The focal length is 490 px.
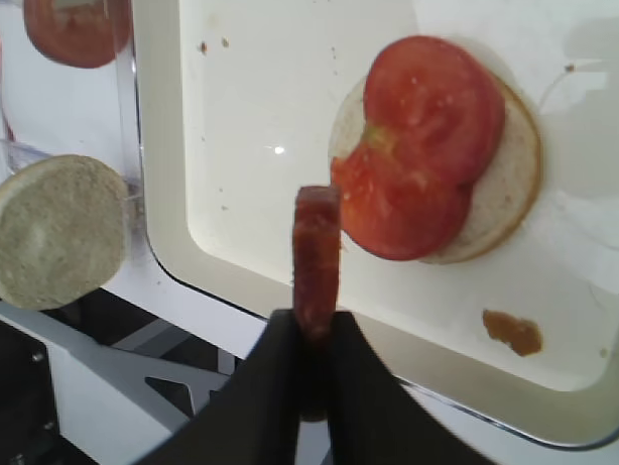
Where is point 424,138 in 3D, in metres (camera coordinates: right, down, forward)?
(0.044, -0.036, 0.187)

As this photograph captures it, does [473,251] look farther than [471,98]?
Yes

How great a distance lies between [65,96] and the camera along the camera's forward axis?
0.336 metres

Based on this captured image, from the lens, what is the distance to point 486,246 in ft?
0.653

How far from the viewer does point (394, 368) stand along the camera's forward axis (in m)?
0.233

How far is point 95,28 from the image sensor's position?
10.07 inches

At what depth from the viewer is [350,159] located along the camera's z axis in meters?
0.213

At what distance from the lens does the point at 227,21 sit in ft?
0.805

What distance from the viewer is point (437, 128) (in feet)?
0.600

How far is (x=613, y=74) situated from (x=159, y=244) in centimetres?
24.1

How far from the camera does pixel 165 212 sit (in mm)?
295

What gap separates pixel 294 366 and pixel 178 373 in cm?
39.5

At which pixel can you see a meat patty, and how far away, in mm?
(317, 260), 112 mm

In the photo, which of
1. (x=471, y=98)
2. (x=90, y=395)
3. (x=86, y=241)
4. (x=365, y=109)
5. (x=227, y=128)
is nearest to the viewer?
(x=471, y=98)

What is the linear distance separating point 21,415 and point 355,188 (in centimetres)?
36.0

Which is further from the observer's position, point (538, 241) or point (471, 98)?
point (538, 241)

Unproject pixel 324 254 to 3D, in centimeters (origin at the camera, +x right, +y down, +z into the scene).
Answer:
(0.3, 0.5, 11.3)

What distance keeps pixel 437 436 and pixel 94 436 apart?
1.464 ft
